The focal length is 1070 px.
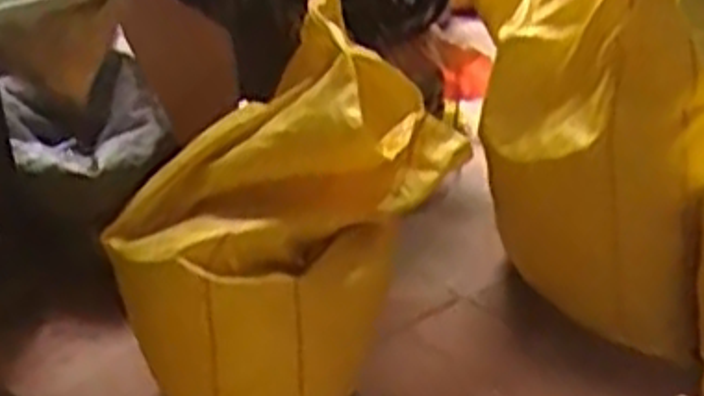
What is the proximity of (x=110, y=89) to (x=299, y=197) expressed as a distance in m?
0.521

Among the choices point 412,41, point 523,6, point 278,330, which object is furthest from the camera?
point 412,41

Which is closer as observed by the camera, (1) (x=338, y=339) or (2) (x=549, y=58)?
(1) (x=338, y=339)

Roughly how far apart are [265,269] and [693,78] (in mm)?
523

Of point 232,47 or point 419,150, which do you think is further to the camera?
point 232,47

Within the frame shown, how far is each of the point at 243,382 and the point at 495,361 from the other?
1.153 feet

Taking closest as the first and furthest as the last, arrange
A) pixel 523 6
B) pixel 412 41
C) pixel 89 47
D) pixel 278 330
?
pixel 278 330
pixel 89 47
pixel 523 6
pixel 412 41

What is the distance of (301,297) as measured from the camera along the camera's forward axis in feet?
3.500

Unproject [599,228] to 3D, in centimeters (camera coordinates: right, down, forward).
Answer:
(29.1, 3.6, 125.3)

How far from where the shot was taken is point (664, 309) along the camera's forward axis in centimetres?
125.6

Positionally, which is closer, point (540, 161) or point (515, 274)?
point (540, 161)

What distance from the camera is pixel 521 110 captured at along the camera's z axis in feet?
4.147

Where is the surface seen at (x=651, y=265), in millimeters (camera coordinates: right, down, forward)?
(351, 79, 1251)

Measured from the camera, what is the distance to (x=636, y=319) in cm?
126.6

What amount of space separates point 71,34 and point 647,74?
0.629 metres

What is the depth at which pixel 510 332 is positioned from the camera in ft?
4.291

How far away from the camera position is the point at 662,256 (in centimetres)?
124.6

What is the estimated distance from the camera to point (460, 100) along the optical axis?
1.749 metres

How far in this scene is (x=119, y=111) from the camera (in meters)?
1.506

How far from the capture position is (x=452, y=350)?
1.293 metres

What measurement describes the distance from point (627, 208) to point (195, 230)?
0.507 m

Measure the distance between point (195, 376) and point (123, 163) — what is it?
0.391 m

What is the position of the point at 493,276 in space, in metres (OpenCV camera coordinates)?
(0.189, 0.105, 1.422)
